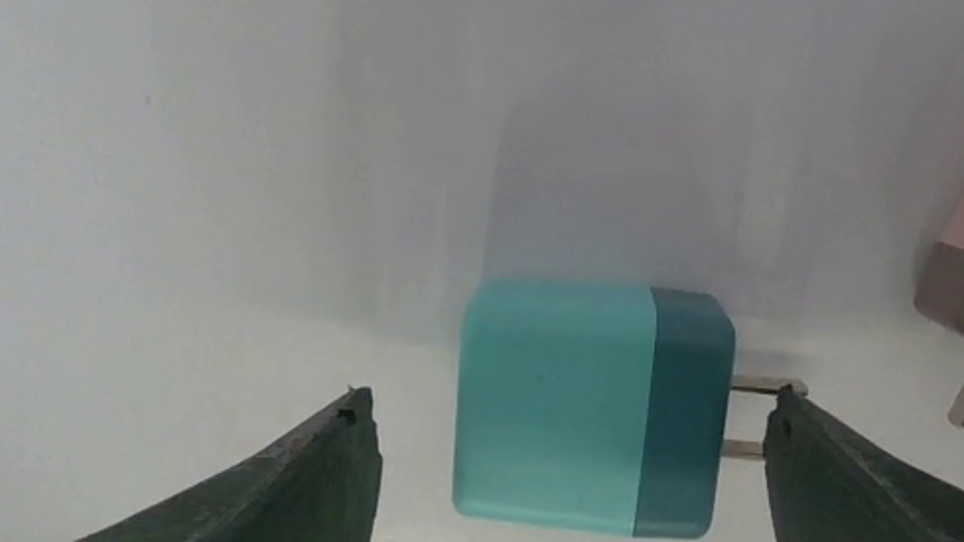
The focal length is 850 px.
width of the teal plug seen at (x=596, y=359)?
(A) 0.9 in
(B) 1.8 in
(B)
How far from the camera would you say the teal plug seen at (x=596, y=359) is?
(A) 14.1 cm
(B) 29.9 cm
(A)
